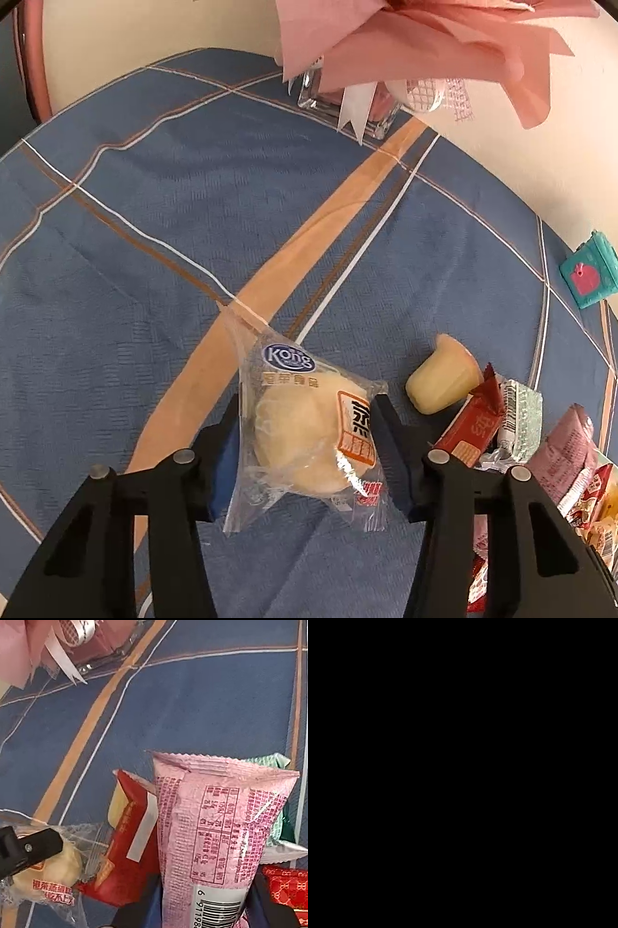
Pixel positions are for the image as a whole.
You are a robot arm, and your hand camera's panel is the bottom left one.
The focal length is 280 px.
I'd like the distance from the camera to pixel (14, 861). I need it in cm. Use a full sentence.
The range from the camera to pixel (14, 861) is 11.9 cm.
6 cm — is pixel (190, 819) closer than that to the camera?
No
please estimate depth for pixel (187, 835)
I need it in cm. Use a full sentence.
The depth of pixel (187, 835) is 10.0 cm.
Which is the more distant of pixel (164, 870) and pixel (150, 632)? Use a full sentence.
Of pixel (164, 870) and pixel (150, 632), the one with the larger depth is pixel (150, 632).
Distance from pixel (58, 715) to the pink snack packet seen at (220, 841) in cm? Use a full sentence.
As the crow flies, the pink snack packet seen at (220, 841) to pixel (58, 715) is 34.0 cm.
Compute the depth of the pink snack packet seen at (220, 841) in camera coordinates. I need it in cm. Use a full sentence.
The pink snack packet seen at (220, 841) has a depth from the camera of 9.4 cm.
